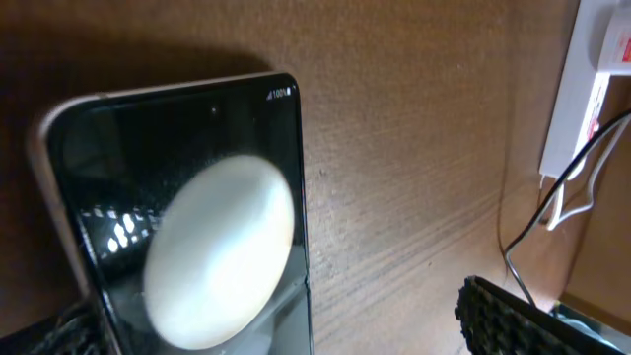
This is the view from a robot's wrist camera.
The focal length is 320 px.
The side of the gripper that the phone is on is the left.
In the eye-in-hand camera, the up/down gap between the gripper's aim and the phone is 2 inches up.
